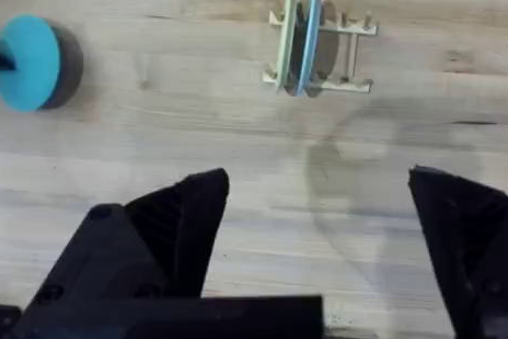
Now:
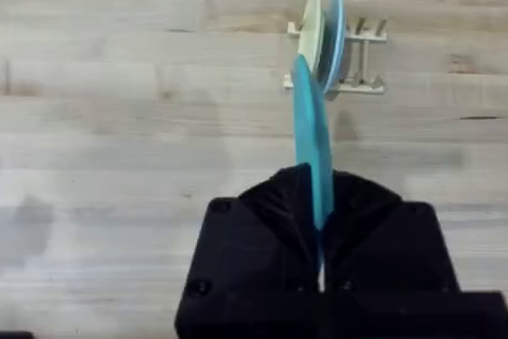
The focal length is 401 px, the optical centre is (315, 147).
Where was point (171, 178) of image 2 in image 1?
[148, 170]
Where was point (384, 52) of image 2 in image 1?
[374, 45]
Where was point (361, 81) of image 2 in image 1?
[345, 79]
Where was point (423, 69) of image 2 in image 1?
[415, 67]
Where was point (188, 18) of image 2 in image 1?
[168, 3]
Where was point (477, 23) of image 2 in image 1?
[482, 16]
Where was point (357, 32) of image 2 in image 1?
[343, 24]
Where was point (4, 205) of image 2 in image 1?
out of view
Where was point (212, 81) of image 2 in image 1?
[191, 72]
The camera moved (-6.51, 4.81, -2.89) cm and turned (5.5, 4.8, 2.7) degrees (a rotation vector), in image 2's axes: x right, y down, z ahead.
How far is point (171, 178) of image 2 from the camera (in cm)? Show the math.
In image 1: (148, 170)
Lens distortion: small
Corrected for the turn = (148, 170) rotated by (-5.5, -4.8, -2.7) degrees = (107, 220)
Parallax in x = 107 − 171 = -64 px
Pixels from centre = 107 − 315 = -208 px
Depth = (focal length × move right − pixels from centre × move ahead) ÷ parallax = (401 × (-6.51) − (-208) × (-2.89)) ÷ (-64) = (-2610.51 − 601.12) ÷ (-64) = -3211.63 ÷ (-64) = 50.2 cm
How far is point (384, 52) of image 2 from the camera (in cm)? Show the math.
In image 1: (374, 45)
Lens distortion: small
Corrected for the turn = (374, 45) rotated by (-5.5, -4.8, -2.7) degrees = (335, 84)
Parallax in x = 335 − 384 = -49 px
Pixels from centre = 335 − 315 = 20 px
Depth = (focal length × move right − pixels from centre × move ahead) ÷ parallax = (401 × (-6.51) − 20 × (-2.89)) ÷ (-49) = (-2610.51 − (-57.8)) ÷ (-49) = -2552.71 ÷ (-49) = 52.1 cm
